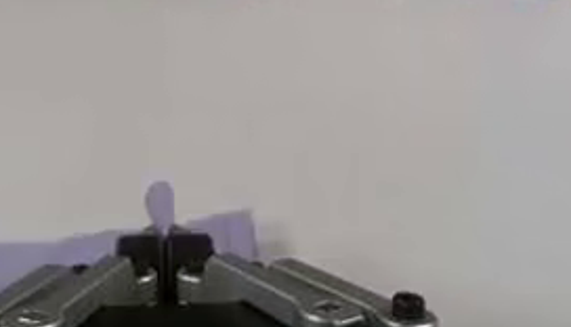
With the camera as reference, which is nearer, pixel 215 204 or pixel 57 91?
pixel 215 204

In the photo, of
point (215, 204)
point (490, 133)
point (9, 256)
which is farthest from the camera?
point (490, 133)

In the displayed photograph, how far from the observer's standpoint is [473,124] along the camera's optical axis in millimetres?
437

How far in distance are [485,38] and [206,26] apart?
0.201 meters

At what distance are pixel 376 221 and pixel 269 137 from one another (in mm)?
86

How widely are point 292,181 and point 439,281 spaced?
0.094 metres

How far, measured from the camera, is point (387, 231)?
1.166 ft

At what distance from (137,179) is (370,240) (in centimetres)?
12.6

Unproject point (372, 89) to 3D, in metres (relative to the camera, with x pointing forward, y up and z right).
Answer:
(0.461, 0.048, 0.054)

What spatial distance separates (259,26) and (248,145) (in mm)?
145

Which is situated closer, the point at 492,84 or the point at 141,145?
the point at 141,145

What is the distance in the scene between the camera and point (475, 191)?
38.7 cm

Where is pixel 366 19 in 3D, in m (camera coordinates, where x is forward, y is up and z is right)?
(0.536, 0.109, 0.059)

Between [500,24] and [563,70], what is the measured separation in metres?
0.069

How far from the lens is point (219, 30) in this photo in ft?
1.676

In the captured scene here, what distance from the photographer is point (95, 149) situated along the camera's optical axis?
390 mm

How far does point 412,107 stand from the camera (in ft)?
1.466

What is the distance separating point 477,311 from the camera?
1.048 ft

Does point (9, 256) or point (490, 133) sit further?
point (490, 133)

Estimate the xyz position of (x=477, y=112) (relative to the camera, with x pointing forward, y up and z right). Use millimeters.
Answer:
(447, 32, 115)

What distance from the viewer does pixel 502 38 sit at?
0.526 meters

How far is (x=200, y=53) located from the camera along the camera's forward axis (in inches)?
18.96

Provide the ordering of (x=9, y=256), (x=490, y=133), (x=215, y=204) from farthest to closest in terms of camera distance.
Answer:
(x=490, y=133)
(x=215, y=204)
(x=9, y=256)
